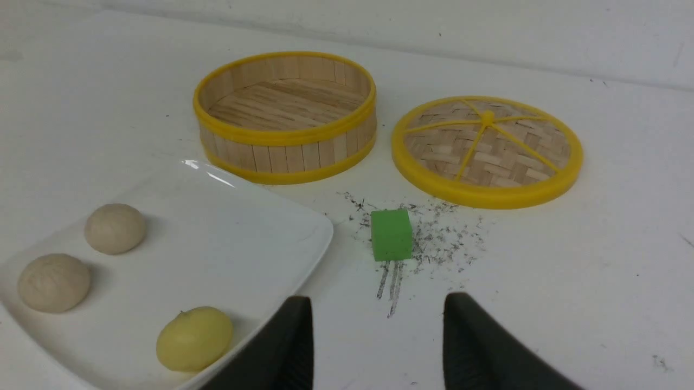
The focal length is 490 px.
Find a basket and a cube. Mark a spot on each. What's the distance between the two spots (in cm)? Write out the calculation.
Basket: pixel (285, 103), depth ≈ 64.2 cm
Cube: pixel (391, 228), depth ≈ 44.7 cm
Offset across the image ≈ 19.8 cm
Depth offset = 64.2 - 44.7 = 19.5 cm
Distance = √(offset across the image² + depth offset²) = √(19.8² + 19.5²) = 27.8 cm
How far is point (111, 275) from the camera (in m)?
0.445
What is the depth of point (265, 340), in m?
0.093
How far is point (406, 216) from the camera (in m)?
0.457
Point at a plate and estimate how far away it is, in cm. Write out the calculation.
Pixel: (230, 252)
Opposite edges: (62, 365), (246, 181)
Size in the image = √((246 - 62)² + (365 - 181)²) = 260 px
Real size ≈ 23.7 cm
Distance = focal length × real size / size in the image = 490 × 23.7 / 260 = 44.7 cm
